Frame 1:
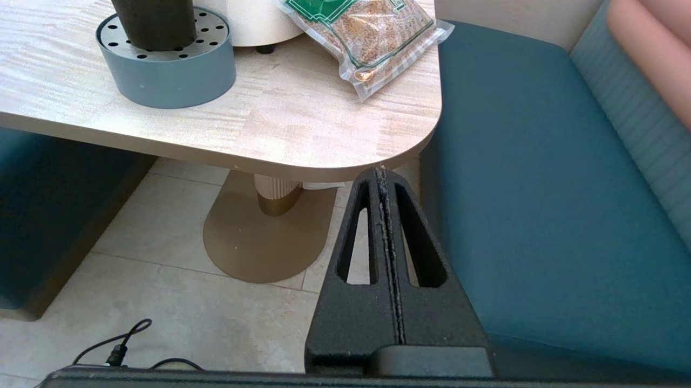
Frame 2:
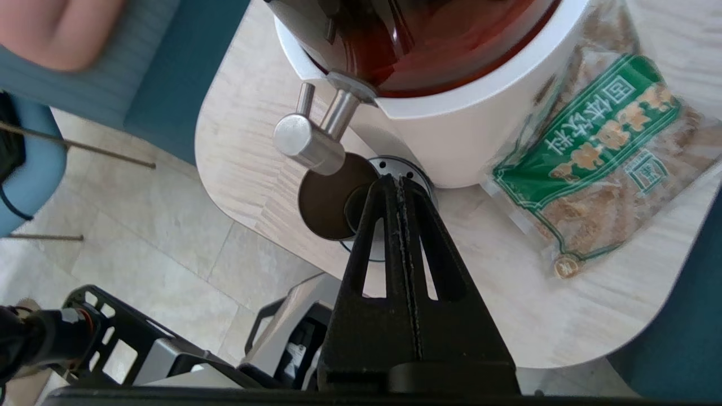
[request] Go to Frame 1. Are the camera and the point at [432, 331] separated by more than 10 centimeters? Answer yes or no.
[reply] No
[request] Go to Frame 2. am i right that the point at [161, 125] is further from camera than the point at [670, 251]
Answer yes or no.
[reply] Yes
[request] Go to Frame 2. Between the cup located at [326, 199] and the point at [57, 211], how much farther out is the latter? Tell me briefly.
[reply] 155.1 centimeters behind.
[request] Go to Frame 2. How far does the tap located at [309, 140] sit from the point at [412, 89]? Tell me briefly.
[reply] About 6.9 centimeters apart.
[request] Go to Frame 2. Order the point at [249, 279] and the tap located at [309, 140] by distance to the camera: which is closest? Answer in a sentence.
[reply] It looks like the tap located at [309, 140] is nearer.
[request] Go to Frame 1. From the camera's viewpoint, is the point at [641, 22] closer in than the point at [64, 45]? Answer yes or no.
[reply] No
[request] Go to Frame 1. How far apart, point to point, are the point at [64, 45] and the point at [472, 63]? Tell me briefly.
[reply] Somewhere around 102.0 centimeters.
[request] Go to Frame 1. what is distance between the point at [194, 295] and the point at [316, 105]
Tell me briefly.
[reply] About 79.2 centimeters apart.
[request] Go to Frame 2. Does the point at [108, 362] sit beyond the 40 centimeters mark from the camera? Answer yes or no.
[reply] Yes
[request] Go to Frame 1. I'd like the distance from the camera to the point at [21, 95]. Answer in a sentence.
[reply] That's 32.9 centimeters.
